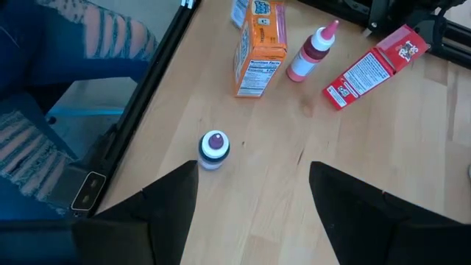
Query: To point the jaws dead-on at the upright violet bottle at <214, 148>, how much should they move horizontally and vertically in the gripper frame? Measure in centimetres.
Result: left by 3.1, then down by 4.5
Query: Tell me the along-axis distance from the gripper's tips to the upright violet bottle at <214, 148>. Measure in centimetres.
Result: 12.4
